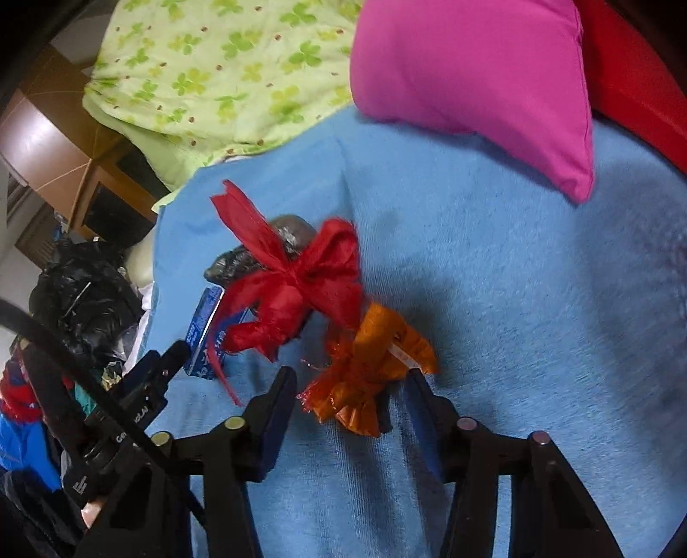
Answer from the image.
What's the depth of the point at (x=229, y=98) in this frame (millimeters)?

Around 529 millimeters.

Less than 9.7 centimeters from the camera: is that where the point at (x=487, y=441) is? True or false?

True.

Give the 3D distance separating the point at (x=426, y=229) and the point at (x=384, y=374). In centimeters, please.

Around 10.7 centimeters.

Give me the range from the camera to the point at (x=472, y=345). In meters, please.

Around 0.130 meters.

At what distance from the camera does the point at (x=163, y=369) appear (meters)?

Around 0.168 meters.

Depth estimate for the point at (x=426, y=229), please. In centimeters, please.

Around 17.8 centimeters.

